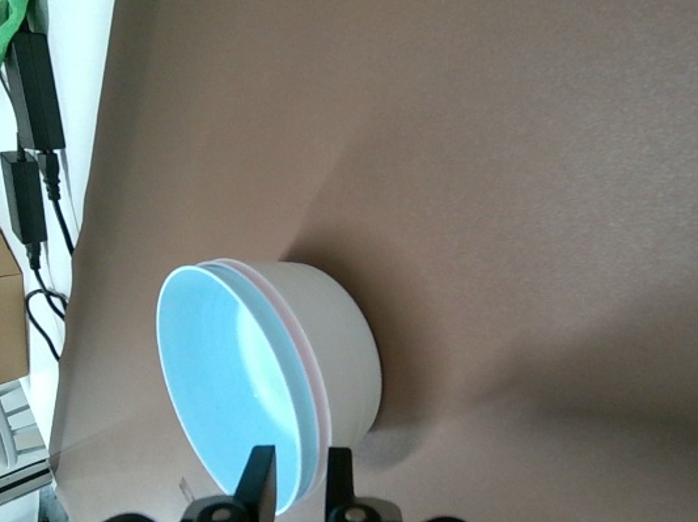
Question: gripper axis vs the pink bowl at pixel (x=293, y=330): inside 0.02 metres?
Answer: no

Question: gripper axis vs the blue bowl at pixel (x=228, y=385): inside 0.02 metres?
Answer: no

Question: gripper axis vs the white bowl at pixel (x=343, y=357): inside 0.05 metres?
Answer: yes

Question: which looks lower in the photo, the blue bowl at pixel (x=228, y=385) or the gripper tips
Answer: the gripper tips

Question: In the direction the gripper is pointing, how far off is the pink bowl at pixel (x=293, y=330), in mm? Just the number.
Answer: 45

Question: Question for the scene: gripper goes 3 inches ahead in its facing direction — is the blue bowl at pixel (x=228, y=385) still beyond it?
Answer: yes

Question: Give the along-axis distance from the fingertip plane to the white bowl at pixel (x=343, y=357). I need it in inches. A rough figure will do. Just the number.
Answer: 2

